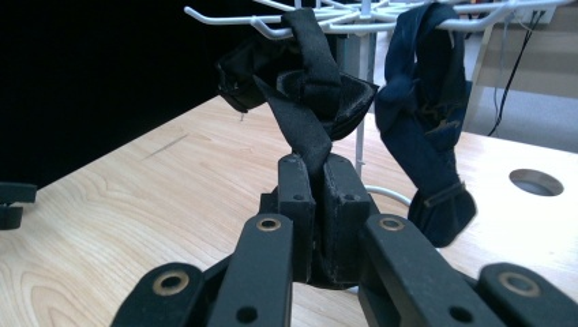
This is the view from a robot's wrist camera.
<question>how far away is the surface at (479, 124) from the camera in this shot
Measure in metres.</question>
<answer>1.498</answer>
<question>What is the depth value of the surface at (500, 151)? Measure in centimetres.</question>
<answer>38.3</answer>
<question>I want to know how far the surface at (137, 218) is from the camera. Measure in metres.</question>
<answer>0.345</answer>
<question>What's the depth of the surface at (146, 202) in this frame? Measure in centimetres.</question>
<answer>36.8</answer>
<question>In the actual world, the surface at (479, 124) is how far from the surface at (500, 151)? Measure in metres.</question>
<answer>1.326</answer>
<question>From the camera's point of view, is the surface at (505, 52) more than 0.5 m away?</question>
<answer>Yes.</answer>
